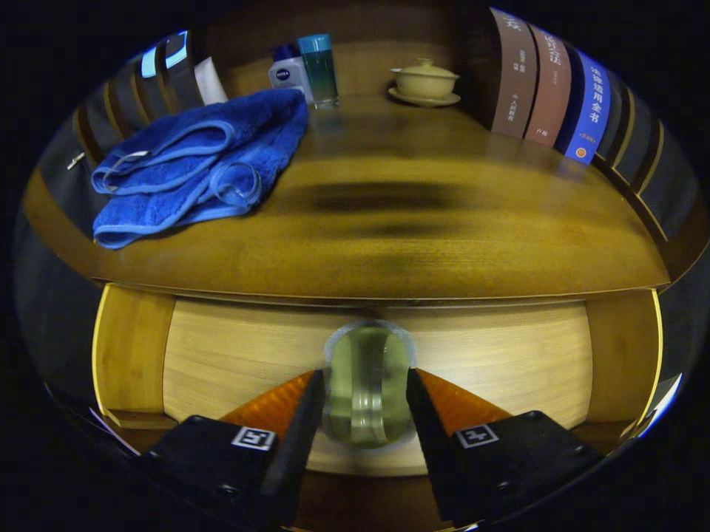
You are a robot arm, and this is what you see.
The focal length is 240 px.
the point at column 370, row 291 depth from viewpoint: 0.098 metres
the point at column 524, row 277 z-depth: 0.092 metres
the point at column 351, row 161 z-depth: 0.151 metres
Distance (the point at column 310, row 236, the point at column 524, row 277): 0.105 metres
